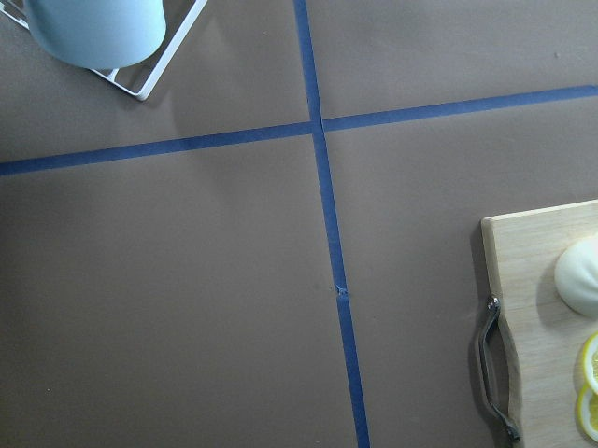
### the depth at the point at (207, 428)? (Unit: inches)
13.2 inches, roughly.

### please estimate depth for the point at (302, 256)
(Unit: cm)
Roughly 34.1 centimeters from the viewpoint.

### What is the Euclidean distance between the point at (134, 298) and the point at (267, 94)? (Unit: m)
Around 0.188 meters, point to point.

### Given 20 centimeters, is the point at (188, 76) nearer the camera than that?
no

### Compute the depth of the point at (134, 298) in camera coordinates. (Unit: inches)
Maybe 13.1 inches.

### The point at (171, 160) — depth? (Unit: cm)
Roughly 33.5 centimeters.

